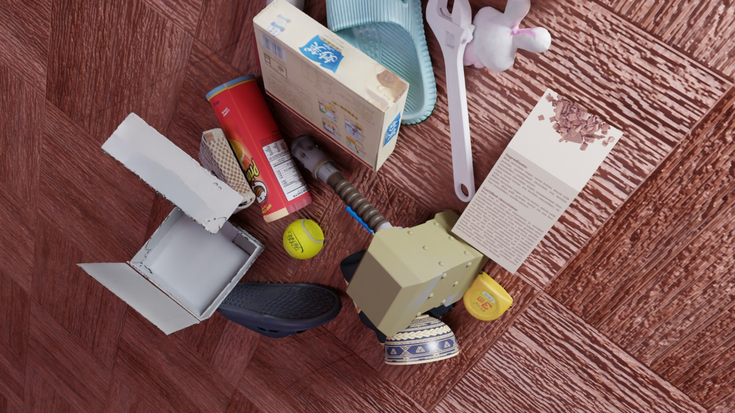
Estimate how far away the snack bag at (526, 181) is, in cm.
64.0
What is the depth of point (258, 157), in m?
0.776
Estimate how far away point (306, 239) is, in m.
0.827
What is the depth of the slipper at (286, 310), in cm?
93.3
